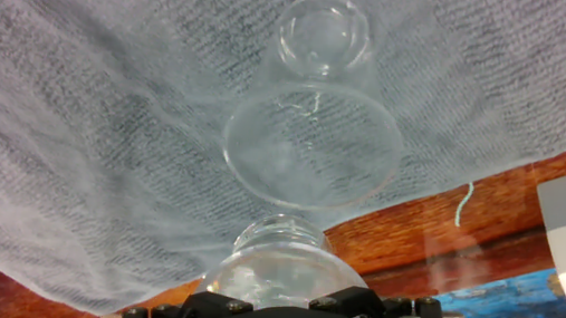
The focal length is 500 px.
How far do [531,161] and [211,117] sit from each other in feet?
0.683

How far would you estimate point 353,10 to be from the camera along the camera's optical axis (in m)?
0.261

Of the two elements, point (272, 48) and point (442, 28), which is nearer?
point (442, 28)

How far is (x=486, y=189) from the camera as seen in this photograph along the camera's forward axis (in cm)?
35.7

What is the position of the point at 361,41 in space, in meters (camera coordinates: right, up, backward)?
(0.042, 0.063, -0.273)

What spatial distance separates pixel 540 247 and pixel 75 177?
37.2 cm

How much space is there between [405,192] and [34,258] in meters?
0.377

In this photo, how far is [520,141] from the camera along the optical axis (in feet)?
1.021

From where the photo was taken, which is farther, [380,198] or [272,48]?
[380,198]

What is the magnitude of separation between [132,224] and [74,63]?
0.571 feet

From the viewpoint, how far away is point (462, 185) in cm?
35.4

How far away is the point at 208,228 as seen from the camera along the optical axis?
1.408 ft

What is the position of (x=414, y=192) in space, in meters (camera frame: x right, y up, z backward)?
(0.094, -0.024, -0.361)

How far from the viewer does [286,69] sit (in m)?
0.293

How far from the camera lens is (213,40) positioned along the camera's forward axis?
0.285 meters

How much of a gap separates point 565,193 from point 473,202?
60 mm

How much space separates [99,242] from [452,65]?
1.142ft

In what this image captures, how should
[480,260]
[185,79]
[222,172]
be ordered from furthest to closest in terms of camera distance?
[480,260] → [222,172] → [185,79]

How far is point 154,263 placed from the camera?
0.487 meters

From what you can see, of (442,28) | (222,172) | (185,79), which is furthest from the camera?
(222,172)

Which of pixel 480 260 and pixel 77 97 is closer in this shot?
pixel 77 97

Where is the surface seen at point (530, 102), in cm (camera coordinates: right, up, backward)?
(14.1, 3.2, -28.8)

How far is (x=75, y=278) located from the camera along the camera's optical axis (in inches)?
20.89
